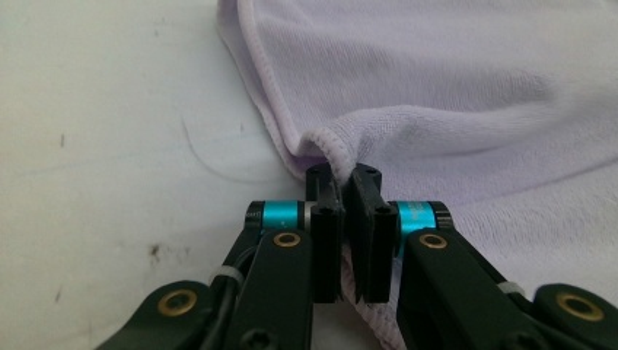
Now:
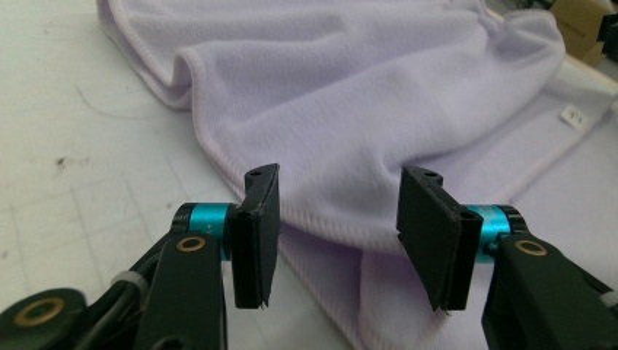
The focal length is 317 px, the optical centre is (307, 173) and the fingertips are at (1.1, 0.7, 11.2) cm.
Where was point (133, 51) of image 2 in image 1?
[253, 71]
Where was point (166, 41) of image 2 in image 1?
[300, 63]
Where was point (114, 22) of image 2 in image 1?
[238, 25]
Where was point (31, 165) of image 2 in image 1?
[120, 252]
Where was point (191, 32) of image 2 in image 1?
[335, 56]
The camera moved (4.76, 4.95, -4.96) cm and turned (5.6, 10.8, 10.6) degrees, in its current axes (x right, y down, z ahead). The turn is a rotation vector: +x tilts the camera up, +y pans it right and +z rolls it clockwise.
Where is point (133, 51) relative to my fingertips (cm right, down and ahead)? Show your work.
Same point in image 1: (253, 71)
Lens distortion: small
Without the rotation = (253, 71) rotated by (-5.6, -10.8, -10.6) degrees = (175, 117)
Shift in y = 117 - 51 = 66 px
Pixels from centre = 117 - 173 = -56 px
Depth = (focal length * move down - pixels from centre * move ahead) / shift = (317 * 4.95 - (-56) * (-4.96)) / 66 = (1569.15 - 277.76) / 66 = 1291.39 / 66 = 19.6 cm
Right of the camera: about -11.0 cm
Down from the camera: about -7.6 cm
From the fingertips = (right, down, depth) - fingertips = (-11.0, -7.6, 19.6) - (1.1, 0.7, 11.2) = (-12.1, -8.3, 8.4) cm
Would closing now pinch that exact spot? no
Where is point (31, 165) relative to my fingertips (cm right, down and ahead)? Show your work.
Same point in image 1: (120, 252)
Lens distortion: small
Without the rotation = (120, 252) rotated by (-5.6, -10.8, -10.6) degrees = (44, 346)
Shift in y = 346 - 165 = 181 px
Pixels from centre = 346 - 173 = 173 px
Depth = (focal length * move down - pixels from centre * move ahead) / shift = (317 * 4.95 - 173 * (-4.96)) / 181 = (1569.15 - (-858.08)) / 181 = 2427.23 / 181 = 13.4 cm
Right of the camera = (x - centre x) * depth / focal length = (31 - 307) * 13.4 / 317 = -11.7 cm
Down from the camera = (y - centre y) * depth / focal length = (165 - 173) * 13.4 / 317 = -0.3 cm
From the fingertips = (right, down, depth) - fingertips = (-11.7, -0.3, 13.4) - (1.1, 0.7, 11.2) = (-12.8, -1.0, 2.2) cm
Would closing now pinch that exact spot? no
